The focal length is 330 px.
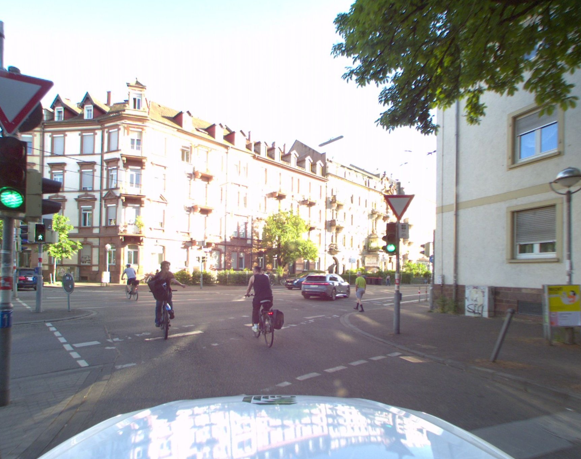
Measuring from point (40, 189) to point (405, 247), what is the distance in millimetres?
71888

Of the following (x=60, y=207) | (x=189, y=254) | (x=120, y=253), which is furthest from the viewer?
(x=189, y=254)

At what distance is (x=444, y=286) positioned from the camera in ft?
42.5

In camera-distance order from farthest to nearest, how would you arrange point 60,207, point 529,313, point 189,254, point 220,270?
point 220,270 → point 189,254 → point 529,313 → point 60,207

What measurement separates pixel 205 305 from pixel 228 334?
20.1 ft

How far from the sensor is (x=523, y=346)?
23.0ft

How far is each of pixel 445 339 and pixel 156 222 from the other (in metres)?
29.3

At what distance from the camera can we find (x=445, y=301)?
12.8m

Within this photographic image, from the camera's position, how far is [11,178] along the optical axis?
362cm

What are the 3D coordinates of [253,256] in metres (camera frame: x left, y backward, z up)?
(4.76, -40.30, -3.32)

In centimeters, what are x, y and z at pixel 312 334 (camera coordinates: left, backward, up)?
(-55, -831, -270)

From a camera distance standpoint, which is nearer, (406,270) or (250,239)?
(250,239)

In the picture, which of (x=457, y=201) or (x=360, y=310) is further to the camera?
(x=360, y=310)

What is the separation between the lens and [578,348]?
6689 mm

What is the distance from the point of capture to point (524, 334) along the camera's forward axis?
8.31 m

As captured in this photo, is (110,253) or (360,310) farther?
(110,253)

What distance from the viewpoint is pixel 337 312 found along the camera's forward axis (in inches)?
537

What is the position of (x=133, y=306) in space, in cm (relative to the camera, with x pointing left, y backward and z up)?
(609, -1190, -292)

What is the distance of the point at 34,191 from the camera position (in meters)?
3.81

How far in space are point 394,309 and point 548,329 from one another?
22.0ft

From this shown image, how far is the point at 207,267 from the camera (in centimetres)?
3535

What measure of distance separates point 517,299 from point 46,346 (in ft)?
42.0

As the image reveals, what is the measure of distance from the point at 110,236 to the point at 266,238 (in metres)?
17.4
